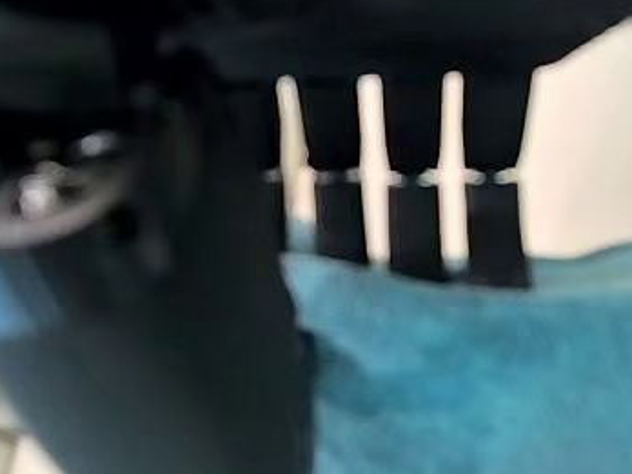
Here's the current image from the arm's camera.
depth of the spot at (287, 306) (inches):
3
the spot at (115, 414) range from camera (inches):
3
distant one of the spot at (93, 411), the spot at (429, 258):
spot at (429, 258)
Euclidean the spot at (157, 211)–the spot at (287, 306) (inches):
1
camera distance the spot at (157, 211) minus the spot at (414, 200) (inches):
-3
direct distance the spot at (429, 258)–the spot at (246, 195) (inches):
3
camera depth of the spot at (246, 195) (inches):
3
